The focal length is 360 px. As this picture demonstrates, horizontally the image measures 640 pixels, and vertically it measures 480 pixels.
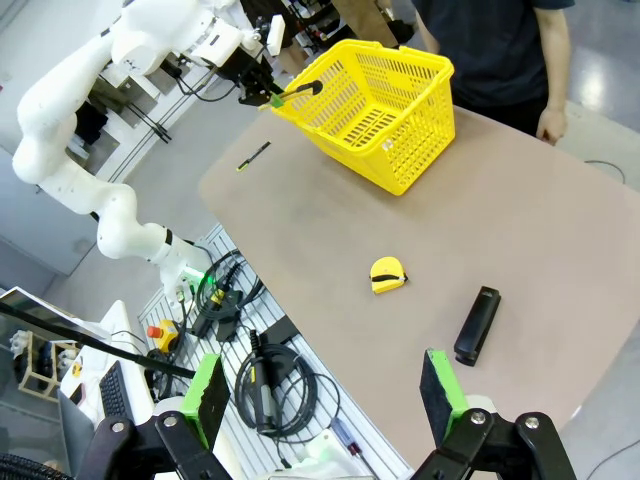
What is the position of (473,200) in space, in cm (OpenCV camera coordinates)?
(28.4, -8.7, 62.9)

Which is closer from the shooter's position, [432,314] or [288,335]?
[432,314]

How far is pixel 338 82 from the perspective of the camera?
0.820 meters

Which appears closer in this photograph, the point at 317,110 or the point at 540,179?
the point at 540,179

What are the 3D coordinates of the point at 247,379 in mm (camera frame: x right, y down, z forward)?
(-183, 333, 862)

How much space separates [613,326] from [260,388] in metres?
0.716

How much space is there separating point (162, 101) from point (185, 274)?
365.2cm

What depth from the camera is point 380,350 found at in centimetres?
59.0

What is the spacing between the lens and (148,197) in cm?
347.4

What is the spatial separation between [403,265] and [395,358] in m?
0.169

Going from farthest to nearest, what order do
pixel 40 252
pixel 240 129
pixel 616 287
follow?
pixel 40 252 > pixel 240 129 > pixel 616 287

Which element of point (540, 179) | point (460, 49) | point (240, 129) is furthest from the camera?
point (240, 129)

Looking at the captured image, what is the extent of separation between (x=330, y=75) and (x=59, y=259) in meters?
4.447

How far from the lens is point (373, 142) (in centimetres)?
56.8

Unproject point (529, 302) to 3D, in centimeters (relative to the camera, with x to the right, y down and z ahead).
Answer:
(32.6, 8.6, 49.6)

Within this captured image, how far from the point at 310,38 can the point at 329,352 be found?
297.8 centimetres

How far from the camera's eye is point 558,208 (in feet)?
1.742

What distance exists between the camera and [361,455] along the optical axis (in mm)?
638

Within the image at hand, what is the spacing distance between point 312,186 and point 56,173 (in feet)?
2.084

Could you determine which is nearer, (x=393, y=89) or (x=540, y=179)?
(x=540, y=179)

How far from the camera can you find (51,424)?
2181mm

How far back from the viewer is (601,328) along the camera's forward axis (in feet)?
1.357

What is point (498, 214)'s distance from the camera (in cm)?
59.0
